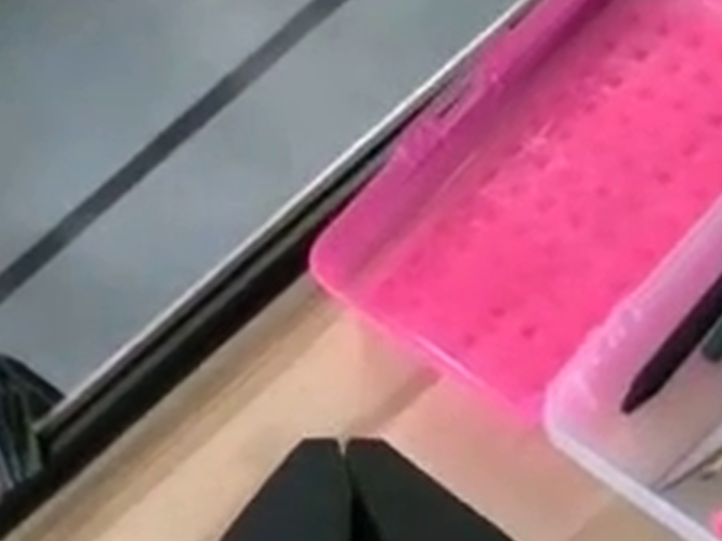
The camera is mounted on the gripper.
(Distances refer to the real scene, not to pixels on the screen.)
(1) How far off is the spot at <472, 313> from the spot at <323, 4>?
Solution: I'd say 178.7 cm.
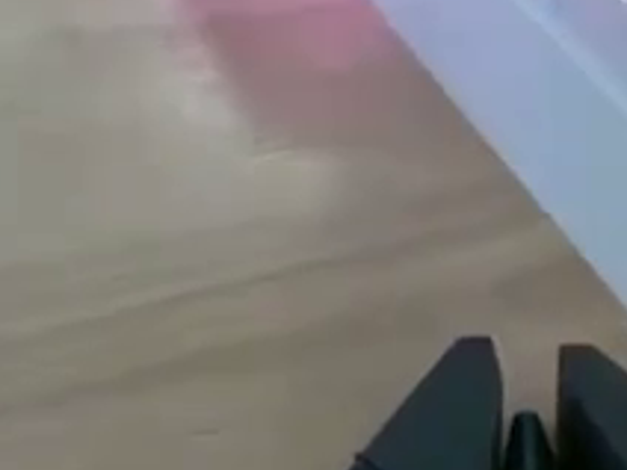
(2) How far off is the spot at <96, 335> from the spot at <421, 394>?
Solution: I'd say 8.3 cm.
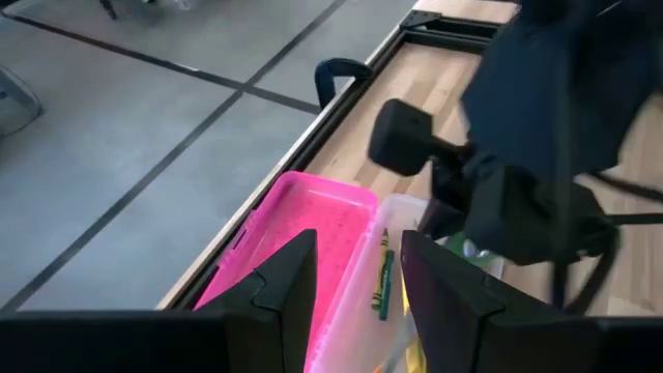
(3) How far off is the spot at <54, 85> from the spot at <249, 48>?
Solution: I'd say 162.1 cm.
